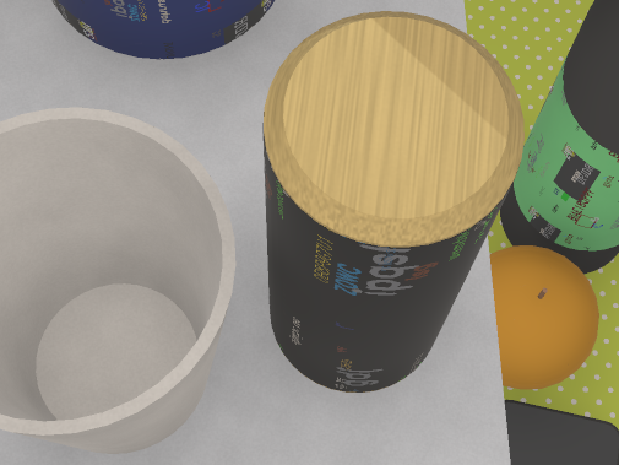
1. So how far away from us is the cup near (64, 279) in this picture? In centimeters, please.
about 31.9 cm
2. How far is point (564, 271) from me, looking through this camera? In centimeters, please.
about 53.5 cm
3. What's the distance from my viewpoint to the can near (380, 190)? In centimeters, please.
about 20.5 cm
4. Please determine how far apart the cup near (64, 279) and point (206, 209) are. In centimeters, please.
about 8.3 cm
